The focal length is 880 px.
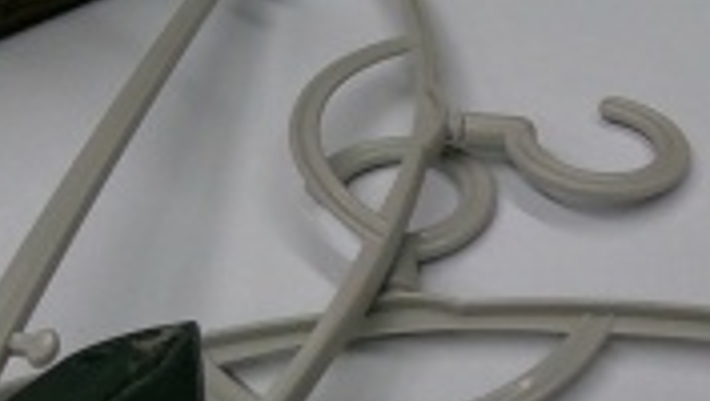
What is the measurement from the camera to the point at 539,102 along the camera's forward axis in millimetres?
335

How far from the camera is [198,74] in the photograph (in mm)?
388

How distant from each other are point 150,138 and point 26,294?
5.07 inches

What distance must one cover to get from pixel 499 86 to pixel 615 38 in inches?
2.29

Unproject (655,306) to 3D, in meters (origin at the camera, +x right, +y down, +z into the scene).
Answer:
(0.084, 0.029, 0.234)

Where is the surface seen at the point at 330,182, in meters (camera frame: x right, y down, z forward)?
(-0.006, -0.005, 0.284)

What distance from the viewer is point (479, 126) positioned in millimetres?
305

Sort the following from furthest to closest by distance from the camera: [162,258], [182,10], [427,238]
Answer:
[182,10] > [162,258] > [427,238]

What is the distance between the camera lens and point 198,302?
0.935 ft

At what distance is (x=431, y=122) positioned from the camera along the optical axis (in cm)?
31.2

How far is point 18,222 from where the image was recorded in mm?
331

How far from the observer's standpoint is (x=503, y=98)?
13.46 inches

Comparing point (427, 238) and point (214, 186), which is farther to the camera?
point (214, 186)

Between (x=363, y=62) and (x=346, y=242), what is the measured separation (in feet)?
0.267

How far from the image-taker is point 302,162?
0.295 metres

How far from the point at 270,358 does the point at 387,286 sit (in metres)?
0.039

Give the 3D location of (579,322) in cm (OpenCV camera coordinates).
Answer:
(6.3, 3.4, 23.8)

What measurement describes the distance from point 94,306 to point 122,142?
5.2 centimetres

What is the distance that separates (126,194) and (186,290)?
2.32 inches

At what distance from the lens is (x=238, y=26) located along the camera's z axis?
414 mm

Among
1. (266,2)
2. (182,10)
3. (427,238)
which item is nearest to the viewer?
(427,238)

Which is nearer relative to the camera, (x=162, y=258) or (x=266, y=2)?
(x=162, y=258)

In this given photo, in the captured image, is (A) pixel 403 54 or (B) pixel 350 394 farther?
(A) pixel 403 54
